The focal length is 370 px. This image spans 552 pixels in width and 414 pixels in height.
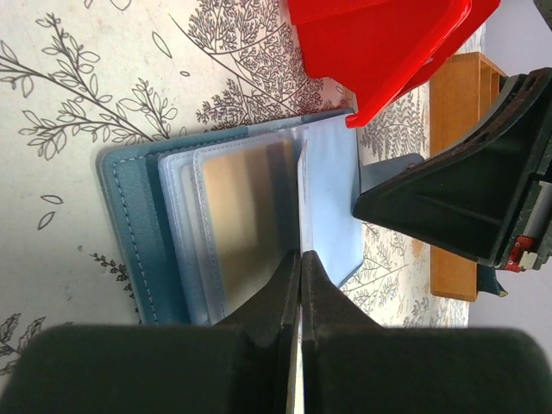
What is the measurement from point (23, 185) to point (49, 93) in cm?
2.4

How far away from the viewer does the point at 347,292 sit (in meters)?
0.24

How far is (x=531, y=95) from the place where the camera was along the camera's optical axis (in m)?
0.16

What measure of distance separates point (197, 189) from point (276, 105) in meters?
0.07

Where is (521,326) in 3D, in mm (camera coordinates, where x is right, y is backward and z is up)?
(465, -657, -227)

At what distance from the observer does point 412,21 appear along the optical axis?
14.0cm

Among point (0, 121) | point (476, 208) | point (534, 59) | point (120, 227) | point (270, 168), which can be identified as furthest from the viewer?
point (534, 59)

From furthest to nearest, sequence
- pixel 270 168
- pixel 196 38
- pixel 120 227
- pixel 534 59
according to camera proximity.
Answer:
pixel 534 59 → pixel 270 168 → pixel 196 38 → pixel 120 227

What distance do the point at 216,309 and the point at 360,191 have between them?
0.435ft

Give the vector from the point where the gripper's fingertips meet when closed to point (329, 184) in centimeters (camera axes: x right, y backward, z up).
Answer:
(1.8, -4.7, 3.2)

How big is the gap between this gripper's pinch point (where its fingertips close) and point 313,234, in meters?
0.04

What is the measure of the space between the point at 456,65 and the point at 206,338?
40.1cm

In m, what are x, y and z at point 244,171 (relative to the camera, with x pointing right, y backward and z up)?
(-0.011, -0.139, 0.013)

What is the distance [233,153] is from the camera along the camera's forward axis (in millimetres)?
134

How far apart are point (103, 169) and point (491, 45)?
816 mm

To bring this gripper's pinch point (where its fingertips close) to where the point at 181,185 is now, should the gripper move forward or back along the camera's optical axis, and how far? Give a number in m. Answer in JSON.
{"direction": "back", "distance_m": 0.033}

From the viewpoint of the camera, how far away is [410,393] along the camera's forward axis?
1.14 inches

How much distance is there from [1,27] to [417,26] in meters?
0.13

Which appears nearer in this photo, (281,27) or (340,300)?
(340,300)

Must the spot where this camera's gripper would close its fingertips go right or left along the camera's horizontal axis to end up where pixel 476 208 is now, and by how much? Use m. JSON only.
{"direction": "right", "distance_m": 0.095}

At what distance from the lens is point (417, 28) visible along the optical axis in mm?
140

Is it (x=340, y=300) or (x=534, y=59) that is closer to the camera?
(x=340, y=300)

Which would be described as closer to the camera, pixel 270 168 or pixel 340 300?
pixel 340 300

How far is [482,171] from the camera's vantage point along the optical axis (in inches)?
7.15

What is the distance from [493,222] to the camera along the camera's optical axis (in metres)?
0.18

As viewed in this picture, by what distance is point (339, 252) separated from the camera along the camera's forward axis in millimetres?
212

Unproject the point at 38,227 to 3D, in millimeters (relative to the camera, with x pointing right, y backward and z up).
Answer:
(-58, -96, -5)
